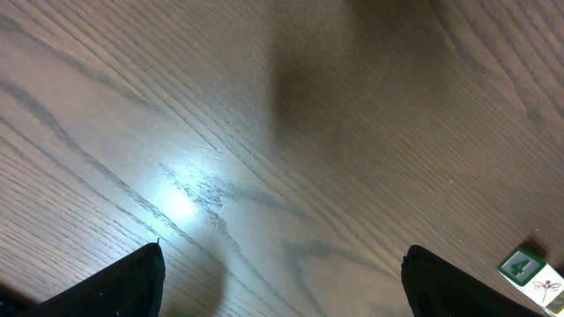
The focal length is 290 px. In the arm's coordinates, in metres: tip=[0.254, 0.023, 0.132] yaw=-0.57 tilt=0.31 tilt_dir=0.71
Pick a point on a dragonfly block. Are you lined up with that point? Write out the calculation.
Dragonfly block: at (531, 276)
Going straight down, the gripper lands at: (267, 172)
Offset right in the image ~ 0.223 m
Offset up in the image ~ -0.085 m
Image right, in the arm's axes = (cos(yaw), sin(yaw)) = (cos(-0.57), sin(-0.57)) = (0.842, -0.540)
Image up, in the arm's axes = (-sin(yaw), cos(yaw)) = (0.540, 0.842)
Move = offset right * image right + offset up * image up = 0.223 * (0.842, -0.540) + (-0.085) * (0.540, 0.842) = (0.142, -0.192) m
Goal = tip + move = (0.254, 0.023) + (0.142, -0.192) = (0.396, -0.169) m
Length of the move = sqrt(0.142**2 + (-0.192)**2) = 0.239 m
Lined up (within 0.02 m)? 0.239 >= 0.02, so no
